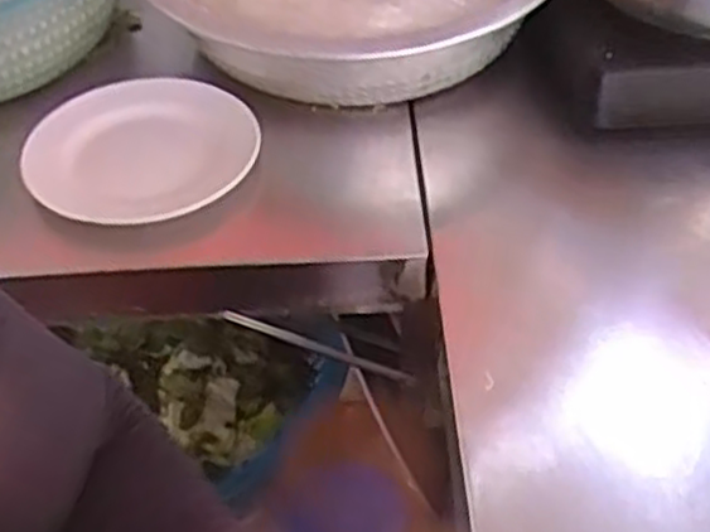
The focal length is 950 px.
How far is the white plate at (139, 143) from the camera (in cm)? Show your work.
Edges: (19, 169), (262, 133)
Actual size ≈ 18.3 cm
Apparent size = √((262 - 19)² + (169 - 133)²) = 246 px
Depth = focal length · actual size / apparent size = 950 · 18.3 / 246 = 70.7 cm
